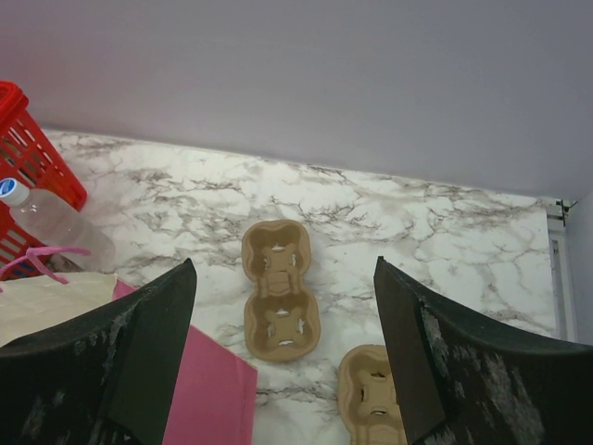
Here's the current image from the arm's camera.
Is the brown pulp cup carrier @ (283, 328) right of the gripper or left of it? Easy: left.
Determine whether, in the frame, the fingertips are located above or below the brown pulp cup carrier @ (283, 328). The fingertips appear above the brown pulp cup carrier @ (283, 328) in the frame.
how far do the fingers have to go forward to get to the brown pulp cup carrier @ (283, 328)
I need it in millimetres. Close to 149 mm.
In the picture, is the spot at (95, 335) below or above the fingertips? In the picture, the spot at (95, 335) is below the fingertips.
